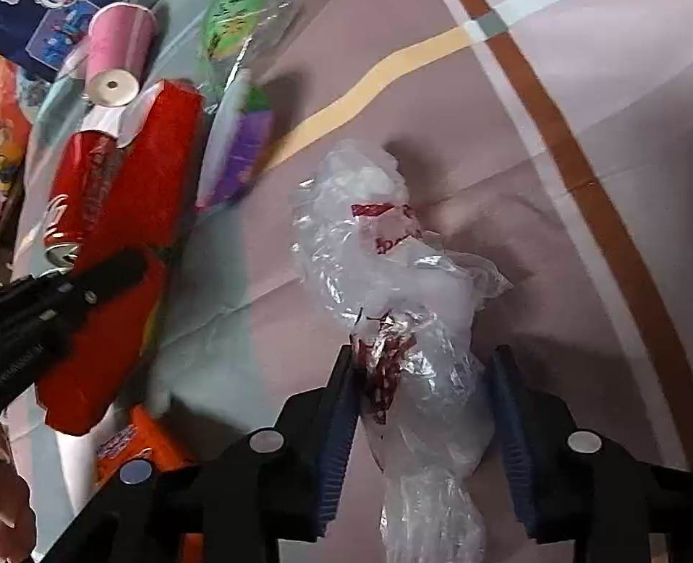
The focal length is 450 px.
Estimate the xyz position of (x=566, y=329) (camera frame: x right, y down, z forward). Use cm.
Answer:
(6.0, 1.4, 11.2)

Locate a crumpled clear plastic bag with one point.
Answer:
(390, 275)

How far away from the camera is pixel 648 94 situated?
105 millimetres

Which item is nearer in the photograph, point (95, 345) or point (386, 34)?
point (386, 34)

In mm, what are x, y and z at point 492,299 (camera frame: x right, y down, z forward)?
(43, 6, 127)

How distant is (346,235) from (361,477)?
0.083m

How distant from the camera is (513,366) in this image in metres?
0.103

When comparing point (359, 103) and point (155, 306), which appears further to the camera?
point (155, 306)

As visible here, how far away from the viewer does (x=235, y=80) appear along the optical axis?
7.81 inches

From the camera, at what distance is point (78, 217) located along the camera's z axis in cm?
25.7

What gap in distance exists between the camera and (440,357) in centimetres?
10.5

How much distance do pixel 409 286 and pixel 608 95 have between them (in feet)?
0.292

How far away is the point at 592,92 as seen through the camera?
0.386ft

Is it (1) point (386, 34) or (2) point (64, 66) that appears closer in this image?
(1) point (386, 34)

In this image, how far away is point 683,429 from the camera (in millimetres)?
87

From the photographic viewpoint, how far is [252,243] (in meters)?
0.201

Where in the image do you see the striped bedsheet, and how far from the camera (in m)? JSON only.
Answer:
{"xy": [686, 73], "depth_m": 0.097}

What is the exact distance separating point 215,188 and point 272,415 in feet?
0.337

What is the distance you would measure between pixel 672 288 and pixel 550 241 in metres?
0.039
